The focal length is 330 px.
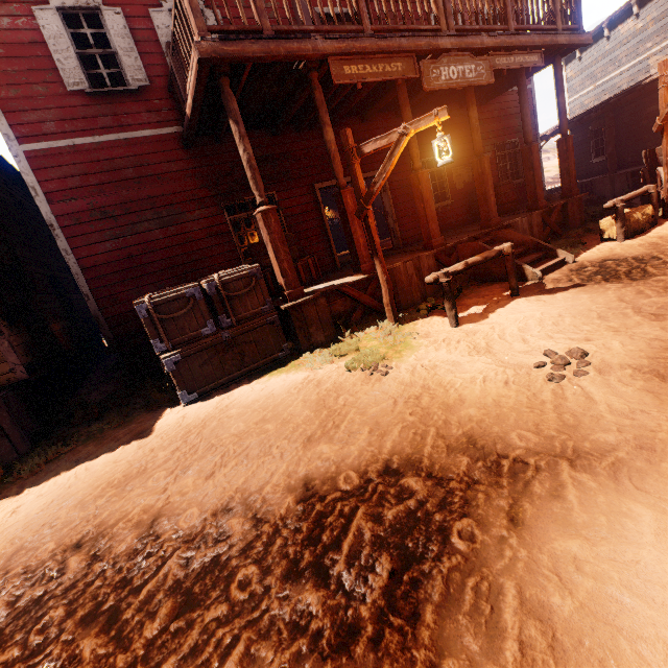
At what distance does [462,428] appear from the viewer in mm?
2875

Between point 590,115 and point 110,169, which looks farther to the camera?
point 590,115

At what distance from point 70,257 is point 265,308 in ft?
13.9

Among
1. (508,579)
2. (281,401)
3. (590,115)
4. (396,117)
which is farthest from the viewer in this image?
(590,115)

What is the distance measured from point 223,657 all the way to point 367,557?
2.91ft

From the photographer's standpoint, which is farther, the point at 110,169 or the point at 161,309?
the point at 110,169

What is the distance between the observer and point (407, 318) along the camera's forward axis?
6219 mm

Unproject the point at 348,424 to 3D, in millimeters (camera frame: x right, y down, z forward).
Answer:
(147, 941, 3480)

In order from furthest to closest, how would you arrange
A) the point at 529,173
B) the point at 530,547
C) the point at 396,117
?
1. the point at 396,117
2. the point at 529,173
3. the point at 530,547

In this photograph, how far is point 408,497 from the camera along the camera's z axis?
93.0 inches

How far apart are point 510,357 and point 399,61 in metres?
5.78

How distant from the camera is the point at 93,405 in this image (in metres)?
6.37

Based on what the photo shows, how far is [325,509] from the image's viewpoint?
2471 mm

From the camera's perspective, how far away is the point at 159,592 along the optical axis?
7.24ft

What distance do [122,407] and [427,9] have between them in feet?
31.5

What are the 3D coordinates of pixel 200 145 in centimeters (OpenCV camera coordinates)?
(-303, -428, 759)

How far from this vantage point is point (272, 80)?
6.15 meters

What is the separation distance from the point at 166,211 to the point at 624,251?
954 cm

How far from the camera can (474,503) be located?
2.16 metres

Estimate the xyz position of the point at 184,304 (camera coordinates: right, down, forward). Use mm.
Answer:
(-2424, -481, 5406)

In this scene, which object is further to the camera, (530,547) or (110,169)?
(110,169)

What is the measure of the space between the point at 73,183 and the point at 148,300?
3715 millimetres

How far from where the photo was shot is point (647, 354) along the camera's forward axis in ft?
10.2
